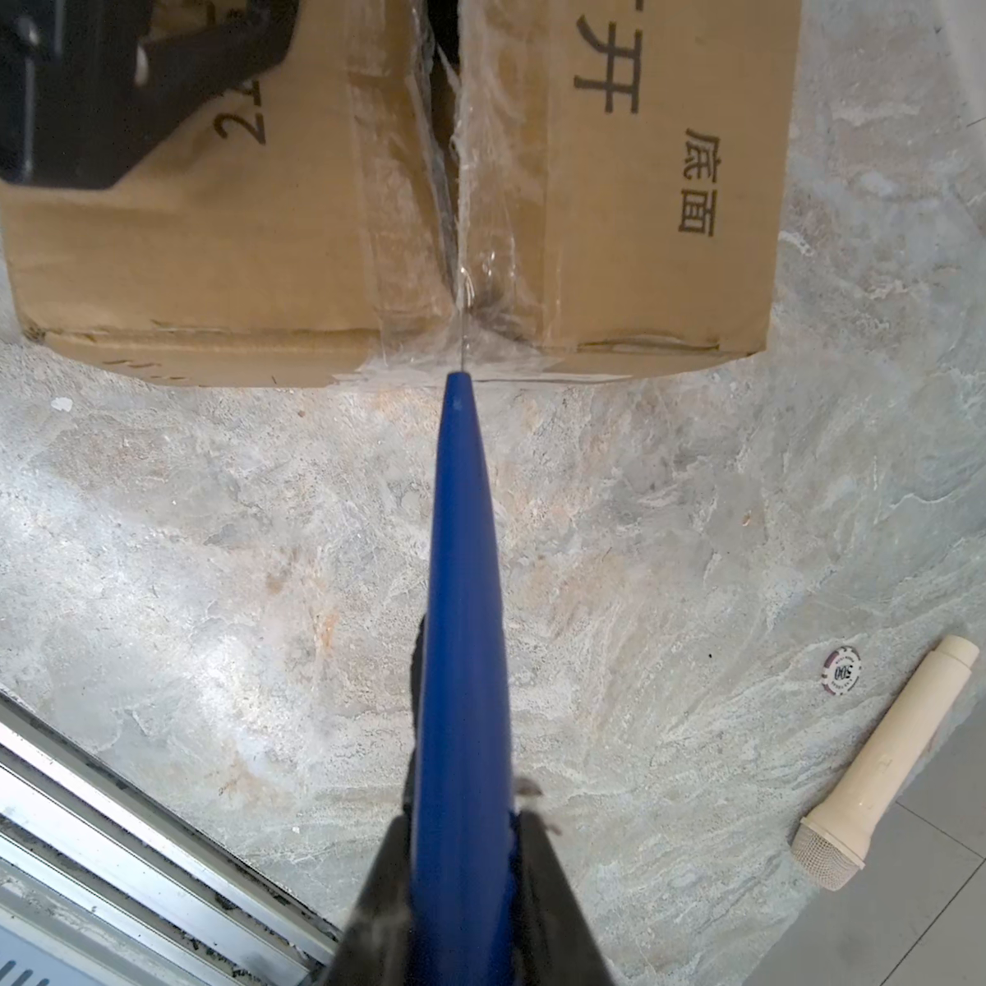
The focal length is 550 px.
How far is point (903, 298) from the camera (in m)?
0.422
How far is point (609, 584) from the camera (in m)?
0.394
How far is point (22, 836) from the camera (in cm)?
31.8
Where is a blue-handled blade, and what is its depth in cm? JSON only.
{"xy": [462, 833], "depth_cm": 7.4}
